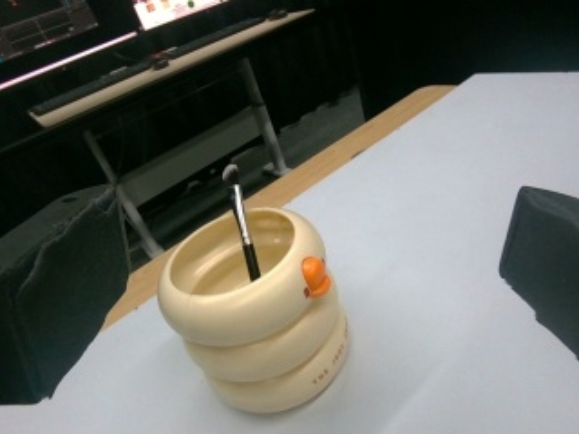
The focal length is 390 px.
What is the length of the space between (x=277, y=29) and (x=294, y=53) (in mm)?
1285

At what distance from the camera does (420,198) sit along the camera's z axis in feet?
1.303

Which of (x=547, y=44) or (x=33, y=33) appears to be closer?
(x=547, y=44)

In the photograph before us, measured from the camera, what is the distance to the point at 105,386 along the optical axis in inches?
12.12

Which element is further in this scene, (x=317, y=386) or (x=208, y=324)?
(x=317, y=386)

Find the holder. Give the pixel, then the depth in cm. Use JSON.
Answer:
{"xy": [259, 313], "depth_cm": 20.1}

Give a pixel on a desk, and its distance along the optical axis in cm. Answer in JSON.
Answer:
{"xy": [174, 71], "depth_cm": 112.6}

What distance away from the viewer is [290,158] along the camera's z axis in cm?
220.0

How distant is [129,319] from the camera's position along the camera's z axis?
1.209 ft

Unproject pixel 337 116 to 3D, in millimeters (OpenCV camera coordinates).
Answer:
(310, -650, 2547)

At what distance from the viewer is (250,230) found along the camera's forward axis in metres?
0.282

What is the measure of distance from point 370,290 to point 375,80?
1.389 meters

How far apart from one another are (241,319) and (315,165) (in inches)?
15.60

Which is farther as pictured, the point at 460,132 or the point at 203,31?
the point at 203,31

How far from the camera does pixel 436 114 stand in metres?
0.549

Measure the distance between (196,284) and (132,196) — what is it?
1574 millimetres

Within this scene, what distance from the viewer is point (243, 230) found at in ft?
0.837

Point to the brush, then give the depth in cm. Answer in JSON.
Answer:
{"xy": [241, 221], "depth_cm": 25.5}

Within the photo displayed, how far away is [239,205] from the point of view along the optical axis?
0.839ft

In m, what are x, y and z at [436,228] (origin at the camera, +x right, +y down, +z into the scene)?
(0.131, 0.010, 0.350)
